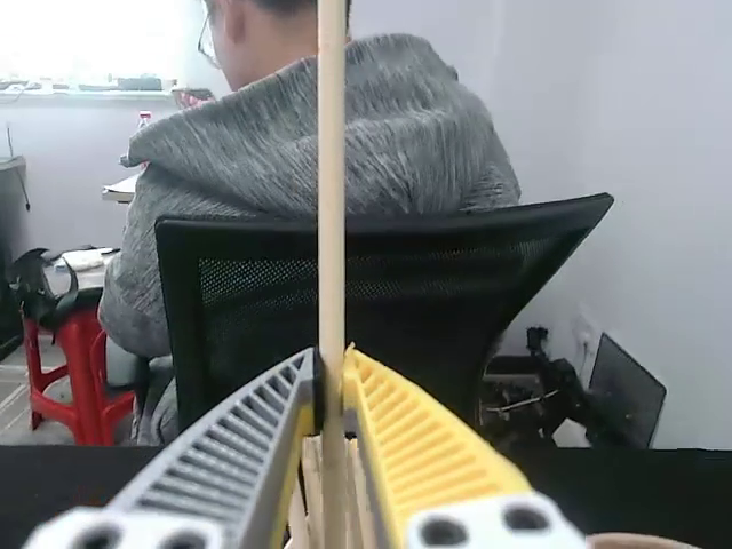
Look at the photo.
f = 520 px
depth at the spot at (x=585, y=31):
127.8 cm.
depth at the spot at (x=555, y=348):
147.0 cm.
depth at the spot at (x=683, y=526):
37.6 cm.
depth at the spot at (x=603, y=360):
126.6 cm.
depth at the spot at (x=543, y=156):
146.8 cm.
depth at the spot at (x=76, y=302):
125.9 cm.
